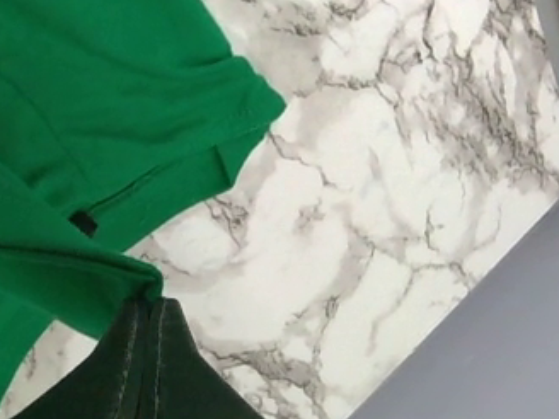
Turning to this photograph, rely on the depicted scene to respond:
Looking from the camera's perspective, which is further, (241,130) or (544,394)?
(544,394)

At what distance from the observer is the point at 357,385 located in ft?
1.33

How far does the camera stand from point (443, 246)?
0.40 meters

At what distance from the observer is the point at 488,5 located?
1.118 ft

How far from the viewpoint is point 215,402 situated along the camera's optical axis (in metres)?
0.09

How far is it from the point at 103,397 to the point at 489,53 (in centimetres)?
31.4

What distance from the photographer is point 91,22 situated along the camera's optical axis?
8.65 inches

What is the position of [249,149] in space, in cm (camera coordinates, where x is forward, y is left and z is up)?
(27.5, 1.3, 2.5)

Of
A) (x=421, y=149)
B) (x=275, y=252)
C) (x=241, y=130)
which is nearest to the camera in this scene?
(x=241, y=130)

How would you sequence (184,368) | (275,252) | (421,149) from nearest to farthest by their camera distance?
(184,368) → (275,252) → (421,149)

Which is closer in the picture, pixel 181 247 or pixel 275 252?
pixel 181 247

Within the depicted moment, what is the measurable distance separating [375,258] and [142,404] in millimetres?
289

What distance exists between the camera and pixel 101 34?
223 millimetres

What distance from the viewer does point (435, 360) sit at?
0.46 m

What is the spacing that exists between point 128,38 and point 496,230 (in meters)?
0.27

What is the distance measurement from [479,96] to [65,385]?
0.31 meters

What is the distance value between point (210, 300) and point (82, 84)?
0.13m

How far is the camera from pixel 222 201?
0.961ft

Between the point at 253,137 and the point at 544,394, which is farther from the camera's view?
the point at 544,394

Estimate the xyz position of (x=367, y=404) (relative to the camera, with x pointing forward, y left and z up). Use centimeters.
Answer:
(44.0, -5.5, -12.6)

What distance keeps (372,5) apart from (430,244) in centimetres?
14.7

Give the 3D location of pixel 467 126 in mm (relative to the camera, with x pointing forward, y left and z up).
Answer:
(368, -97, 43)

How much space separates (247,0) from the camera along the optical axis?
10.30 inches
